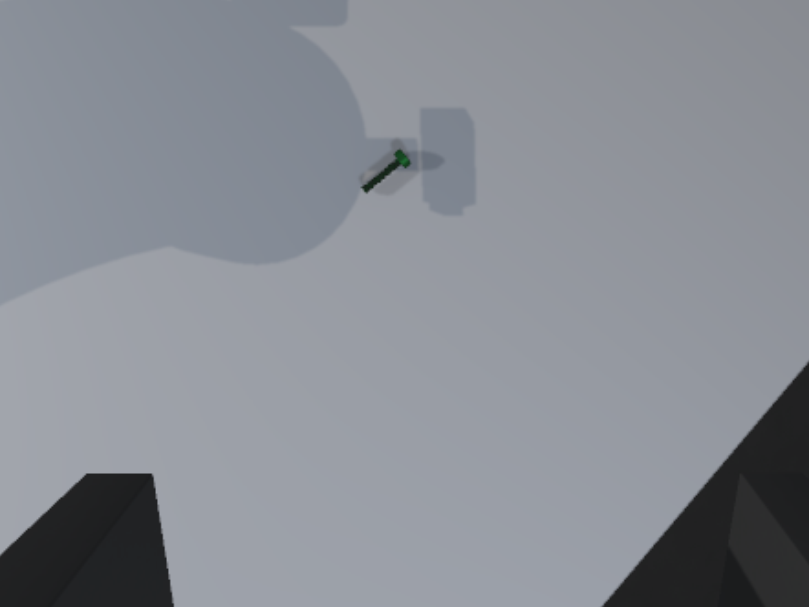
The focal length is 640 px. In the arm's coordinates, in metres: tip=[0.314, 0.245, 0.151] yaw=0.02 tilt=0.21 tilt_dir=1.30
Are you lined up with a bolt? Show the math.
Bolt: pixel (388, 170)
Where the gripper would land: (422, 315)
Error right in the picture ≈ -0.014 m
Error up in the picture ≈ 0.060 m
Picture right, in the arm's axes = (cos(yaw), sin(yaw)) = (cos(0.02), sin(0.02)) = (1.000, 0.020)
Picture up, in the arm's axes = (-sin(yaw), cos(yaw)) = (-0.020, 1.000)
Move = error right · picture right + error up · picture up = -0.014 · (1.000, 0.020) + 0.060 · (-0.020, 1.000) = (-0.015, 0.060) m
Target = tip + move = (0.314, 0.245) + (-0.015, 0.060) = (0.299, 0.305) m
Distance to move = √((-0.015)² + 0.060²) = 0.062 m
Lined up (within 0.02 m)? 0.062 ≥ 0.02, so no
